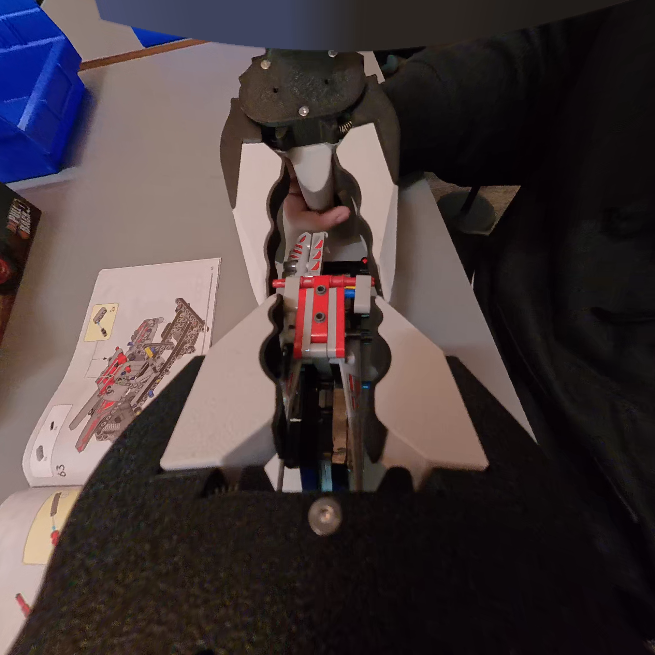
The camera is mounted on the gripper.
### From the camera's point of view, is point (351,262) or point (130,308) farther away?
point (130,308)

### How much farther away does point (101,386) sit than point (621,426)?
0.062 meters

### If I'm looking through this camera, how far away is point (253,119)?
0.158 meters

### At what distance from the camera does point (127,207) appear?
0.310 meters

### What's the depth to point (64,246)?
0.298 meters

